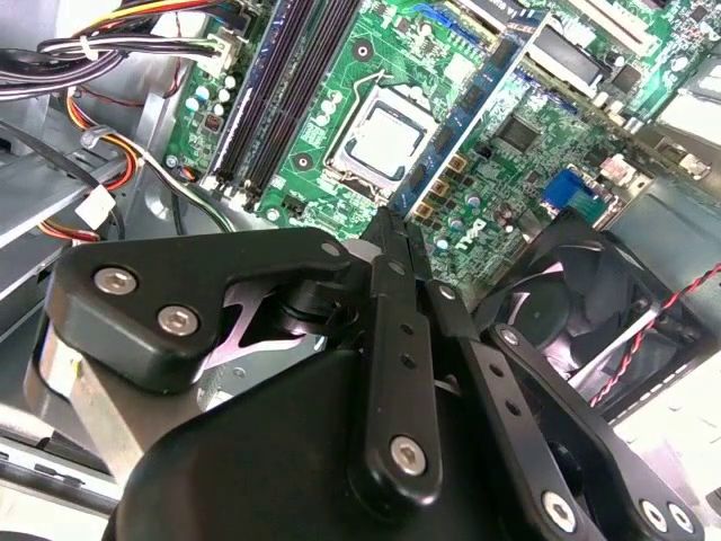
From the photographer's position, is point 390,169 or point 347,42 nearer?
point 347,42

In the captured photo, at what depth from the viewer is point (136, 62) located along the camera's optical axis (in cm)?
27.4

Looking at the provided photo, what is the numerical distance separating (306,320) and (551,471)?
0.064m

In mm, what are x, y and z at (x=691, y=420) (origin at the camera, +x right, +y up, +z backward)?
(126, -58, -167)

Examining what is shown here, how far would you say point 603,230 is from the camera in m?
0.256

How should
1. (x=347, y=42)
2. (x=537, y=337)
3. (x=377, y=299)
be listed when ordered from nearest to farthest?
(x=377, y=299), (x=537, y=337), (x=347, y=42)

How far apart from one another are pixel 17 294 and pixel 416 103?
24.4cm

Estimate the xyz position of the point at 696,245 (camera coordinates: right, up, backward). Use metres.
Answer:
(0.148, 0.010, -0.193)

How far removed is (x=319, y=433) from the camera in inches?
2.78

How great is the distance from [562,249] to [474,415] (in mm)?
174

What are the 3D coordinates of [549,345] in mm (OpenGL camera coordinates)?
(88, -36, -206)

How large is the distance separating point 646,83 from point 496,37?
0.132 meters

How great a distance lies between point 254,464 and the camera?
61mm

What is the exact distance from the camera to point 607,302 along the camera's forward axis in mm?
189

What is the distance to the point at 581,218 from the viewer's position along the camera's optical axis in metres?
0.223

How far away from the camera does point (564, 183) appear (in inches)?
10.93

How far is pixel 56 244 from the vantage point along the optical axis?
25.6 centimetres

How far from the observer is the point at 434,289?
131 mm

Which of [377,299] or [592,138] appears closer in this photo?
[377,299]

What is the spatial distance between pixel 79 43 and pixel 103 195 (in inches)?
2.84

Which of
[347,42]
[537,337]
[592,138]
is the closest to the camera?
[537,337]

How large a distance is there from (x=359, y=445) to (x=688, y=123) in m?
0.267

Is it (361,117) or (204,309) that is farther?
(361,117)
